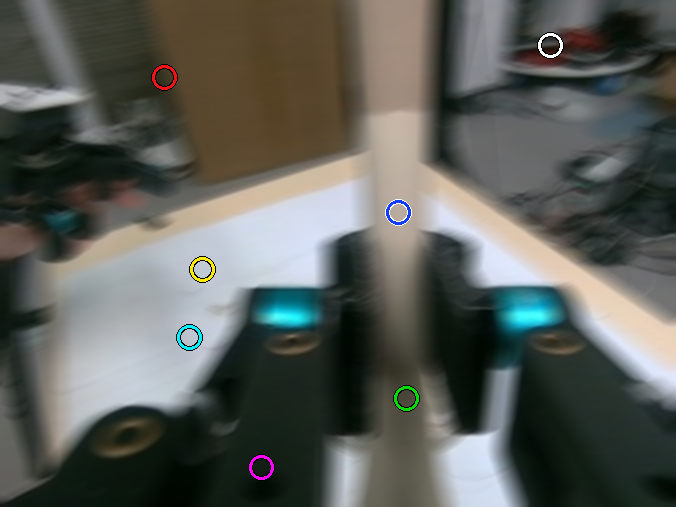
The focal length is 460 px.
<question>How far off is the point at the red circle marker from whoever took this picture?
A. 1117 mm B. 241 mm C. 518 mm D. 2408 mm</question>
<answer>D.</answer>
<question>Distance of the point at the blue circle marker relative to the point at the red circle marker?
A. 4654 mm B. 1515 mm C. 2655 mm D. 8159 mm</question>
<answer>C.</answer>
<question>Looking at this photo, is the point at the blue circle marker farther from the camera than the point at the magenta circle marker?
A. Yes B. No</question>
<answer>A.</answer>
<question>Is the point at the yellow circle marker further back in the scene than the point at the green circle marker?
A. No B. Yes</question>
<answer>B.</answer>
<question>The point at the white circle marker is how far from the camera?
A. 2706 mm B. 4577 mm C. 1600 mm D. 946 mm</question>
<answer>A.</answer>
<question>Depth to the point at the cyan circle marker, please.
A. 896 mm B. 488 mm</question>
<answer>B.</answer>
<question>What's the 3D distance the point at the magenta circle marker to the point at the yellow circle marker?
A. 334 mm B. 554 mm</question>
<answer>B.</answer>
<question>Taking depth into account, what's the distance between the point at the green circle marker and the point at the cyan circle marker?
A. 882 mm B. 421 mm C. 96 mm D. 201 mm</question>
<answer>B.</answer>
